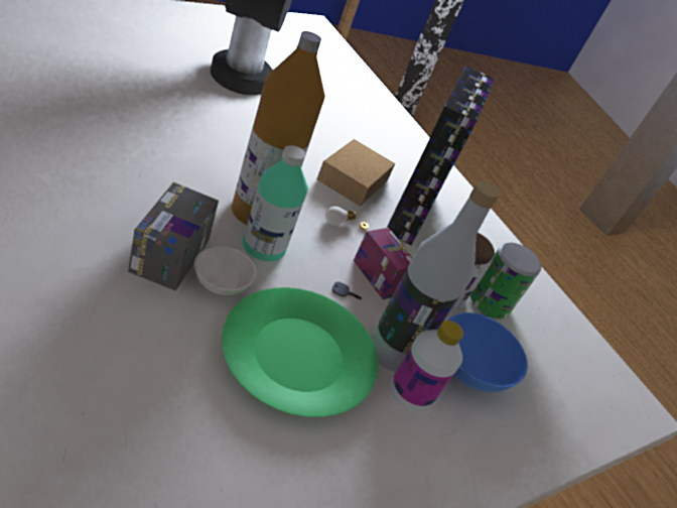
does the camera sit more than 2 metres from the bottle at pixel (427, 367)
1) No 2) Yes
1
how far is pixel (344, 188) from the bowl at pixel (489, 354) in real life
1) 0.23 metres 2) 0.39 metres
2
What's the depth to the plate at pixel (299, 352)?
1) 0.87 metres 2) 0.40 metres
1
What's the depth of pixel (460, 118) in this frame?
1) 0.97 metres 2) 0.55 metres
1
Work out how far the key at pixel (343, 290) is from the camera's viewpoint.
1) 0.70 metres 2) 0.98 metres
2
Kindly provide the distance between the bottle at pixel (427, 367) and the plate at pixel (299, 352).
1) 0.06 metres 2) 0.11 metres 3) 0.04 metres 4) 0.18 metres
4
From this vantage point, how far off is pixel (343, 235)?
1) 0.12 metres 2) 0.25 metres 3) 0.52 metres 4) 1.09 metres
4
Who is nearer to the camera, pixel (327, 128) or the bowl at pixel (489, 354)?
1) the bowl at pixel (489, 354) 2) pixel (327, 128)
1
